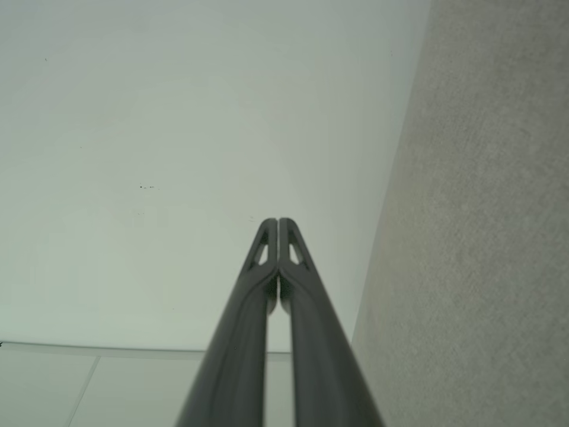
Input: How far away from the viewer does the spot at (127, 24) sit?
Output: Around 0.459 metres.
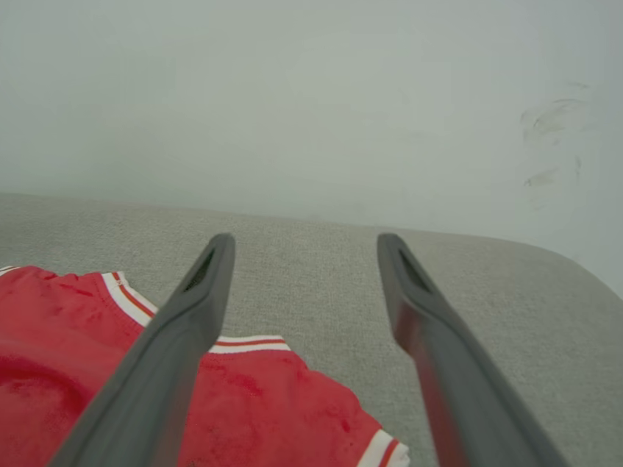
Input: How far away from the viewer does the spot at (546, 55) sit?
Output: Around 0.486 metres.
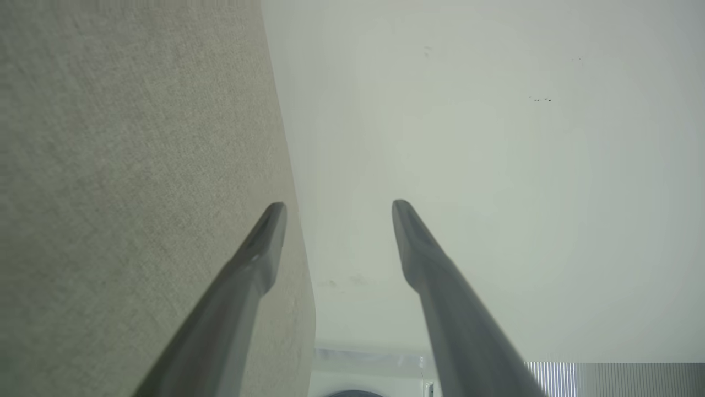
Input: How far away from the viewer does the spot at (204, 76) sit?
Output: Around 0.193 metres.
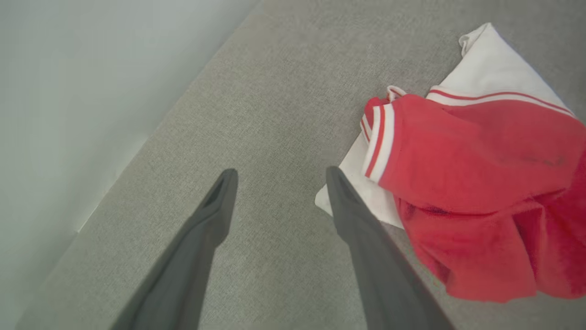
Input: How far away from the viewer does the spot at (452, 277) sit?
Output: Around 0.138 metres.
